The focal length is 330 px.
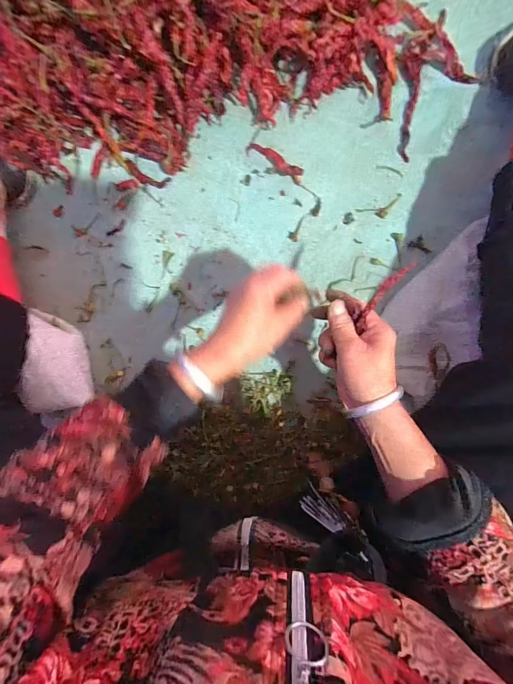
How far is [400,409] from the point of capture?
0.297m

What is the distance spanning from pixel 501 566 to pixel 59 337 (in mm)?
547

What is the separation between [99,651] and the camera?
6.85 inches

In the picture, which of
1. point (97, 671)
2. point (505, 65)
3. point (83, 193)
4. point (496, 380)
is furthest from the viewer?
point (83, 193)

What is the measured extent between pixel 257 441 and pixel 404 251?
321 millimetres

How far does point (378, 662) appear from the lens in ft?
0.553

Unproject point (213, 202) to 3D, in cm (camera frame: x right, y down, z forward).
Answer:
(-6.4, -20.6, 48.6)

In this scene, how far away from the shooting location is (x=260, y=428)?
17.65 inches

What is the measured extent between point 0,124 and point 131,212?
0.213 meters

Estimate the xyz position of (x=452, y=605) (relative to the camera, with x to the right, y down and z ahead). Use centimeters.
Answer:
(15.0, 20.2, 25.4)

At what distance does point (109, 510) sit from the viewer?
285 mm

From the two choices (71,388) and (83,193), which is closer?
(71,388)

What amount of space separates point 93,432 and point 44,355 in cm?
24.0

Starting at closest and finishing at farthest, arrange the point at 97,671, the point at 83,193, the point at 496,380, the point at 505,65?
the point at 97,671 < the point at 496,380 < the point at 505,65 < the point at 83,193

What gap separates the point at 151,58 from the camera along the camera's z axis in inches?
15.80

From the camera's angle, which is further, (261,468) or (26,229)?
(26,229)

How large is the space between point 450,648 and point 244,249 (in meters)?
0.438

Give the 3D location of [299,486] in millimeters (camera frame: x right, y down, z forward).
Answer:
(55, 182, 418)

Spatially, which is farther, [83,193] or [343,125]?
[83,193]

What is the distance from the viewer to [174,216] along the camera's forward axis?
0.494 m

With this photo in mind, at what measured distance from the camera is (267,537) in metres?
0.284

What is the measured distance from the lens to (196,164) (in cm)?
48.7
